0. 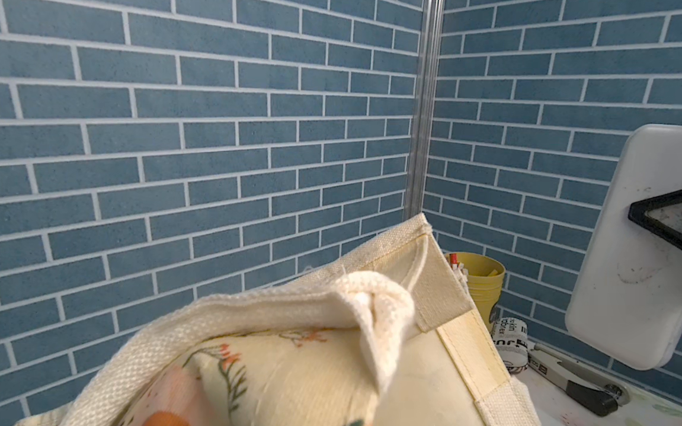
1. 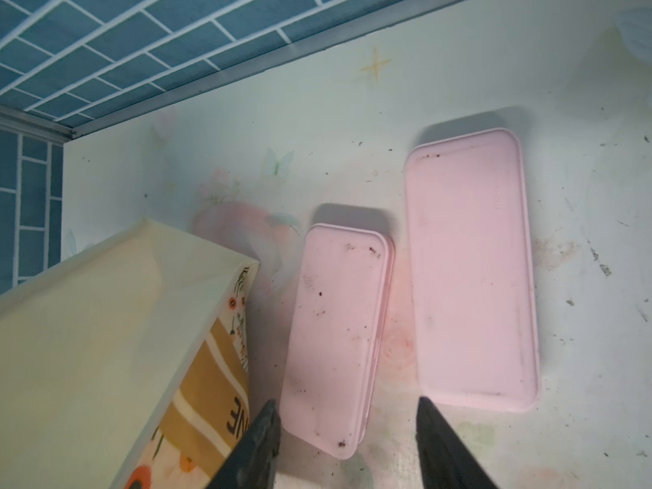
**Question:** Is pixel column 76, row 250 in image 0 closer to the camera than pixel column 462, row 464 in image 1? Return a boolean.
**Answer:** False

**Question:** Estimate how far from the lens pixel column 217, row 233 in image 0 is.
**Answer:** Approx. 65.5 centimetres.

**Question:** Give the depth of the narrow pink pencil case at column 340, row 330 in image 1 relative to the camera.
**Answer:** Approx. 25.6 centimetres.

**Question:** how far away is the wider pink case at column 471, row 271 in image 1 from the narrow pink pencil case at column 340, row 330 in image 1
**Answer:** Approx. 12.4 centimetres.

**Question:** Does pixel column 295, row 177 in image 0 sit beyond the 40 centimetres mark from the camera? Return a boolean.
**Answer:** True

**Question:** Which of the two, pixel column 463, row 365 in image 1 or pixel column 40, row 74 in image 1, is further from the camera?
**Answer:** Pixel column 40, row 74 in image 1.

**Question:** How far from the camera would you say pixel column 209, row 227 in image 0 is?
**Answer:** Approx. 64.2 centimetres.

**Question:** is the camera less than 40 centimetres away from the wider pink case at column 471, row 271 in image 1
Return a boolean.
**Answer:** True

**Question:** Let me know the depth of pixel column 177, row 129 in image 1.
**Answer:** Approx. 43.2 centimetres.

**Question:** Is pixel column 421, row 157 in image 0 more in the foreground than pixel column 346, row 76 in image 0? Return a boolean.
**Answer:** False

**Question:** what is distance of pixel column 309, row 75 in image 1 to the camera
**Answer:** Approx. 32.8 centimetres.

